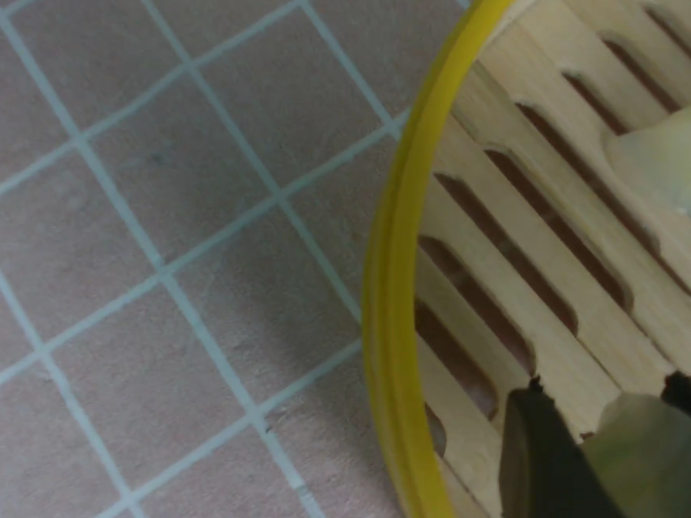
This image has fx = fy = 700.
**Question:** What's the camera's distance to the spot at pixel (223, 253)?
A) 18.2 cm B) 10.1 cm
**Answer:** A

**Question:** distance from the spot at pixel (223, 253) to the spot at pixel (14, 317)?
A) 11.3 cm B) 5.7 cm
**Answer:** B

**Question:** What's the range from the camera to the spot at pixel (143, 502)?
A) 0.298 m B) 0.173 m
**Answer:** B

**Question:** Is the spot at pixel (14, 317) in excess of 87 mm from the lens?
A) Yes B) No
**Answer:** A

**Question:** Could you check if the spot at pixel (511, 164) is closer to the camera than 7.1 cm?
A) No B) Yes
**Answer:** A

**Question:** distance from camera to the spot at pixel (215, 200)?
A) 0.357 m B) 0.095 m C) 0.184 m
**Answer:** C

